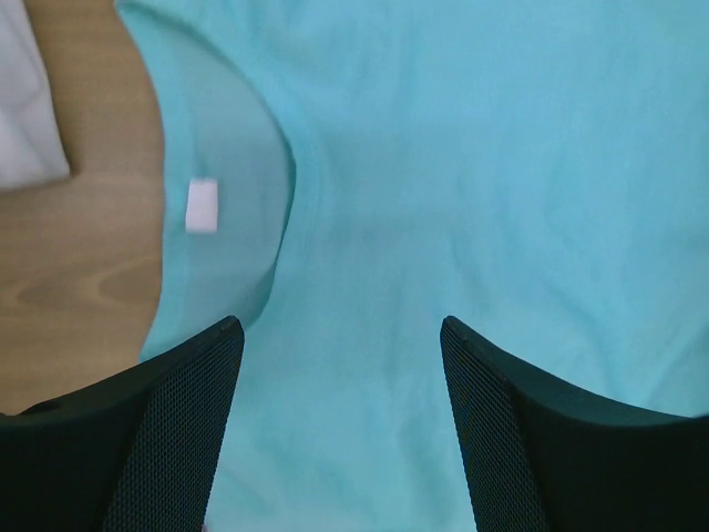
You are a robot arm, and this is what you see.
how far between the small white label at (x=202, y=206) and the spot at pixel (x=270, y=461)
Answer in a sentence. That's roughly 15.4 cm.
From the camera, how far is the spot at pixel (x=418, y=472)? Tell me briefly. Roughly 28.7 cm.
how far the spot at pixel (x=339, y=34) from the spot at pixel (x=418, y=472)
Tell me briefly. Estimated: 26.8 cm.
